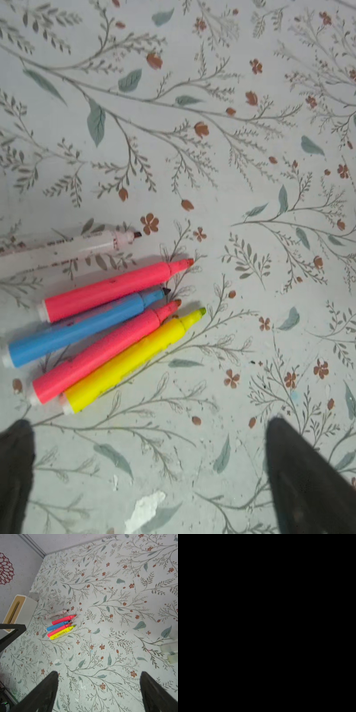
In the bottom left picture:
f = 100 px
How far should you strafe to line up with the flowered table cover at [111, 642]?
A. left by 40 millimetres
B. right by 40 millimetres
B. right by 40 millimetres
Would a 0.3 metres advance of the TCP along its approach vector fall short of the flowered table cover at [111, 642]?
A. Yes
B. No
B. No
